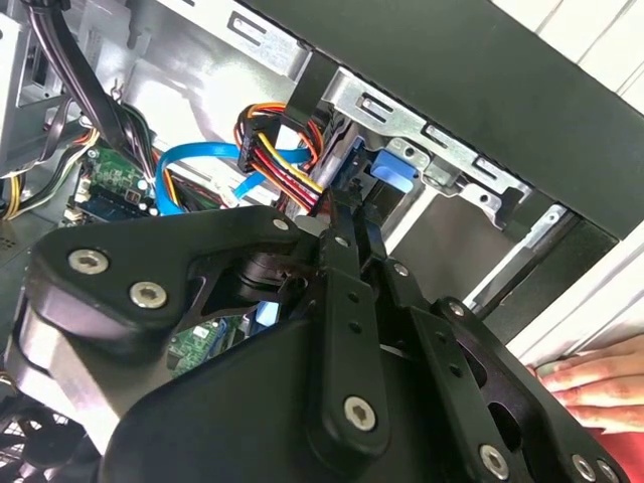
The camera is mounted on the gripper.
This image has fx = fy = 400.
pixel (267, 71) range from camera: 0.29 metres
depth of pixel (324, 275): 0.10 metres
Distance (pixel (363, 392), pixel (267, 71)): 0.27 metres
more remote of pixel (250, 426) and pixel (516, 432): pixel (516, 432)
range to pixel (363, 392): 0.07 metres
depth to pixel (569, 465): 0.08 metres
